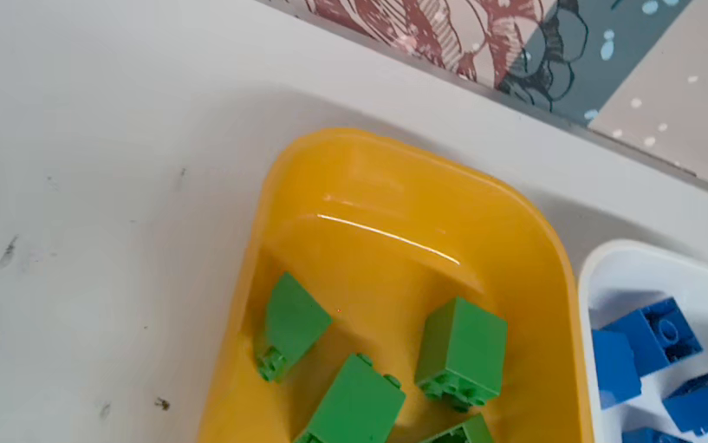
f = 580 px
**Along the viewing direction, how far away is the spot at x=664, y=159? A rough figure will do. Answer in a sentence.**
The distance between the lens and the spot at x=664, y=159 is 0.52 meters.

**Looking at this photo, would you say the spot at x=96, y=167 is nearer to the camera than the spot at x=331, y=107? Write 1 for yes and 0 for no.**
1

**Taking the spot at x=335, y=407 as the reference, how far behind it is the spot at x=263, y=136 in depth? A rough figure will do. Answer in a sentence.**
The distance from the camera to the spot at x=263, y=136 exceeds that to the spot at x=335, y=407 by 0.09 meters.

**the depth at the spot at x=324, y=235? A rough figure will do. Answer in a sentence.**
From the viewpoint of this photo, the spot at x=324, y=235 is 0.33 meters away.

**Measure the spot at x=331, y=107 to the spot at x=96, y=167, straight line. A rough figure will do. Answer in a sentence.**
The direct distance between the spot at x=331, y=107 and the spot at x=96, y=167 works out to 0.15 meters.

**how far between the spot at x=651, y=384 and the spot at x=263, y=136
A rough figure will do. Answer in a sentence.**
The distance of the spot at x=651, y=384 from the spot at x=263, y=136 is about 0.28 meters.

